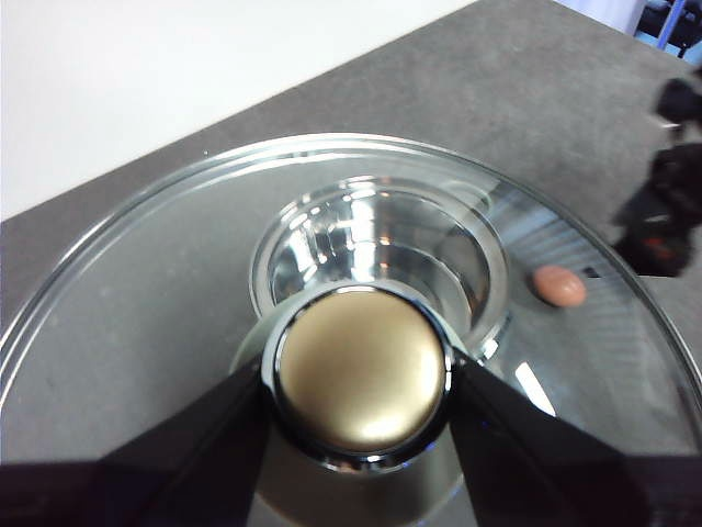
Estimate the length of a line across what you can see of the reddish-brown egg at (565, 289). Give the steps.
True span ≈ 6.3 cm
Opposite edges: (533, 273), (585, 299)
Span in pixels = √((585 − 533)² + (299 − 273)²) = 58 px
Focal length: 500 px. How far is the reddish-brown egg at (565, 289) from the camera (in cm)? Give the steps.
Distance from the camera = focal length × true span ÷ span in pixels = 500 × 6.3 ÷ 58 = 54.3 cm
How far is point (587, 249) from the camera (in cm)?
18.7
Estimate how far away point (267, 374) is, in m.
0.11
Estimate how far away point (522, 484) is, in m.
0.08
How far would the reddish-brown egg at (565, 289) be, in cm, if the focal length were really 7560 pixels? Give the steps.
Distance from the camera = focal length × true span ÷ span in pixels = 7560 × 6.3 ÷ 58 = 821.2 cm
